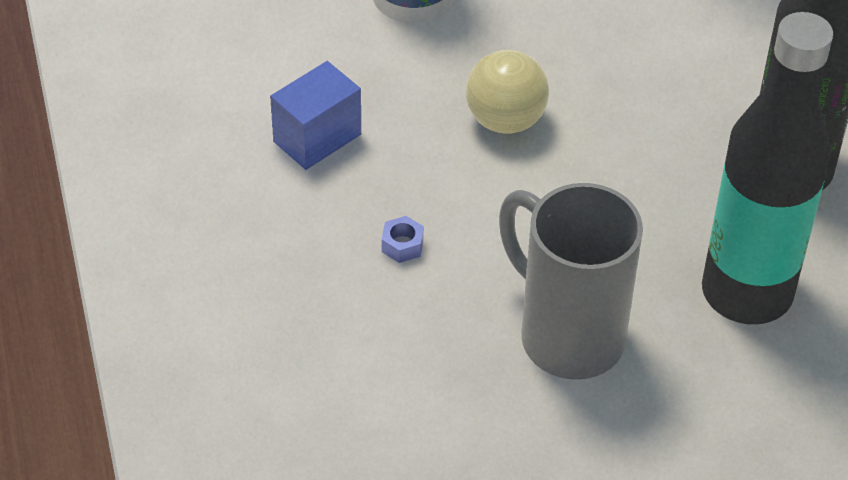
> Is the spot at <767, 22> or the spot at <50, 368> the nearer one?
That would be the spot at <767, 22>.
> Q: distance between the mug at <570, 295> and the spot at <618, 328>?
Looks like 5 cm.
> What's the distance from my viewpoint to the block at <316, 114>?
I'd say 131 cm.
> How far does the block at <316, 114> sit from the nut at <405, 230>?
About 10 cm apart.
